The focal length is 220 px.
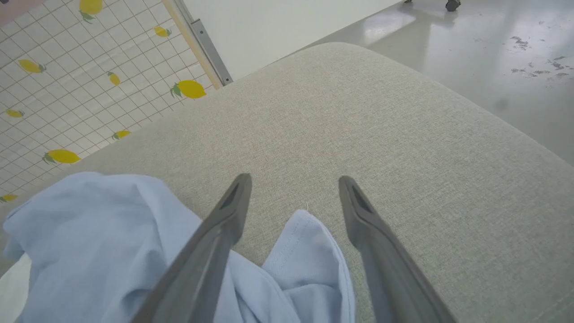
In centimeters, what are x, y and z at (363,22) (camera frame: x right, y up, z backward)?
(40.2, 72.8, -116.4)

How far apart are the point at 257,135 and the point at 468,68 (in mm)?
931

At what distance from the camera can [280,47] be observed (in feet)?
3.44

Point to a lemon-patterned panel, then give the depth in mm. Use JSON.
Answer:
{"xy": [67, 89], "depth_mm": 722}

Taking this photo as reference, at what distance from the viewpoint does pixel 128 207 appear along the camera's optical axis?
21.3 cm

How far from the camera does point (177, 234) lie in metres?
0.18

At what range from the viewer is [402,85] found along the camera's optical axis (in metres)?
0.29

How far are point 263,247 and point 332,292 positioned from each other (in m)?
0.07

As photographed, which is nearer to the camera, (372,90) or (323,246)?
(323,246)

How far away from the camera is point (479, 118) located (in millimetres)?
234

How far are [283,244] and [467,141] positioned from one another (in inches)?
8.09

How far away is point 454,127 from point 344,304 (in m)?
0.21

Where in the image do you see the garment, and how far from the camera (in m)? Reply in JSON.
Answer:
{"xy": [305, 250], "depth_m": 0.177}

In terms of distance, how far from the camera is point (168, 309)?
5.2 cm

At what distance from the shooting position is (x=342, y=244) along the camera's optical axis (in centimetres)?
17.9

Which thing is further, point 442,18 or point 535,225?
point 442,18

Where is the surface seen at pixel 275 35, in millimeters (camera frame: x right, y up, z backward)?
(-59, 568, -1007)

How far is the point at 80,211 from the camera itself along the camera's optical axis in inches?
8.62

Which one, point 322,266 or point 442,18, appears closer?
point 322,266
